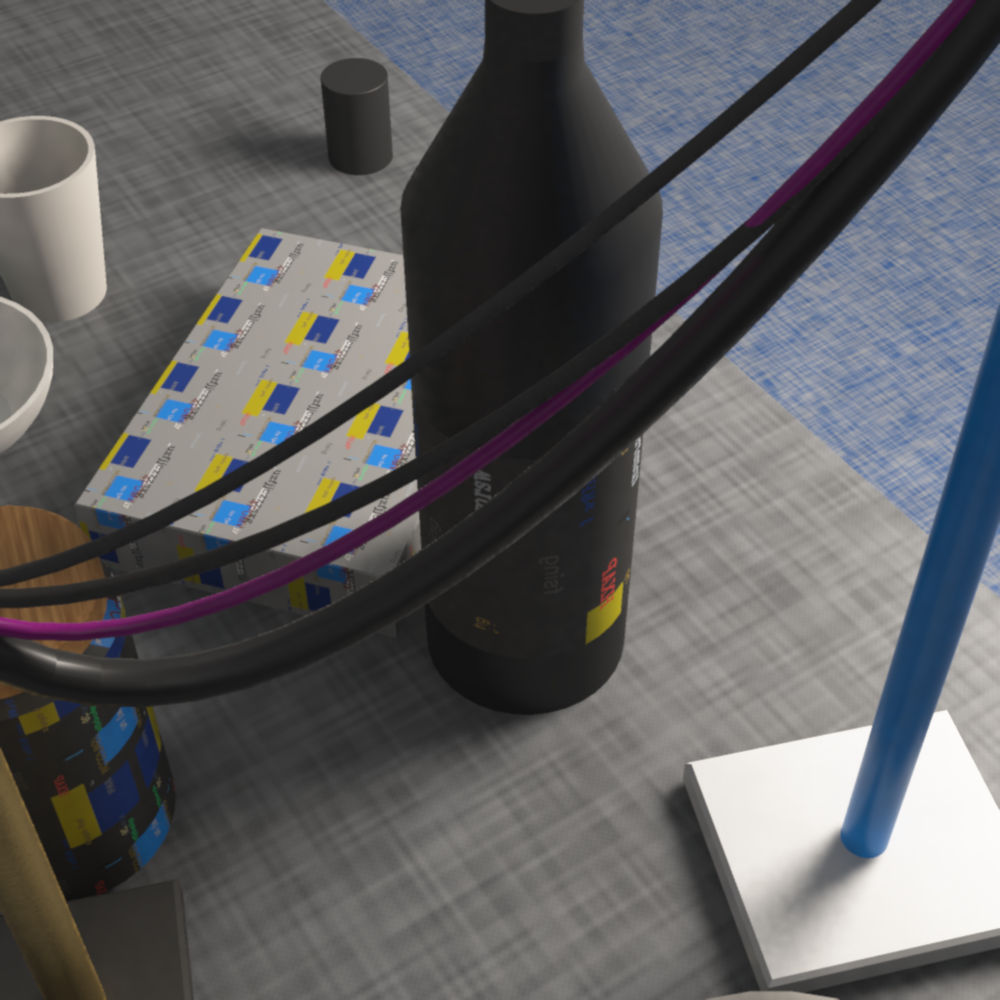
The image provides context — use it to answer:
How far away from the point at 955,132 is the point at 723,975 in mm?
2032

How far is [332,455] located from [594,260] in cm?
24.8

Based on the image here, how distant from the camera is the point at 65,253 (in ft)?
2.623

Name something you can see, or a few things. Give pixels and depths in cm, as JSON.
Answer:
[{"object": "cup", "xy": [50, 219], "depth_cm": 77.8}, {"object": "bottle", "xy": [460, 252], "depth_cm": 49.0}]

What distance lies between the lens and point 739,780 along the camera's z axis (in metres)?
0.618

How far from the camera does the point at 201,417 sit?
0.724 m

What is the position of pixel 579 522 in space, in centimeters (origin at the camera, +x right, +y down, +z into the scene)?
(3.0, 0.8, 57.5)

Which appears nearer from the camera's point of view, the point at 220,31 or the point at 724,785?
the point at 724,785

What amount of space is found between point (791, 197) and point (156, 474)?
41.2 cm

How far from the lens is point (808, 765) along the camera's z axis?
0.622m

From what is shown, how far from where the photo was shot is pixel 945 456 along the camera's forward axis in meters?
1.892

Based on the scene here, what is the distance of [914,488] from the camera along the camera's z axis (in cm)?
185.6

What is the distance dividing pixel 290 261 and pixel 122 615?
0.313 metres

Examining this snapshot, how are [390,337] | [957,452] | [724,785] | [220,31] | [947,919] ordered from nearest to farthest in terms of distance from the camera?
[957,452] → [947,919] → [724,785] → [390,337] → [220,31]

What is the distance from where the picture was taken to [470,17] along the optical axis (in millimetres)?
2603

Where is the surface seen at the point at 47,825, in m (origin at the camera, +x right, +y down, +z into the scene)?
(-0.162, 0.116, 0.552)

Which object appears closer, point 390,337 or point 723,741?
point 723,741

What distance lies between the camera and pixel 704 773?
2.034 ft
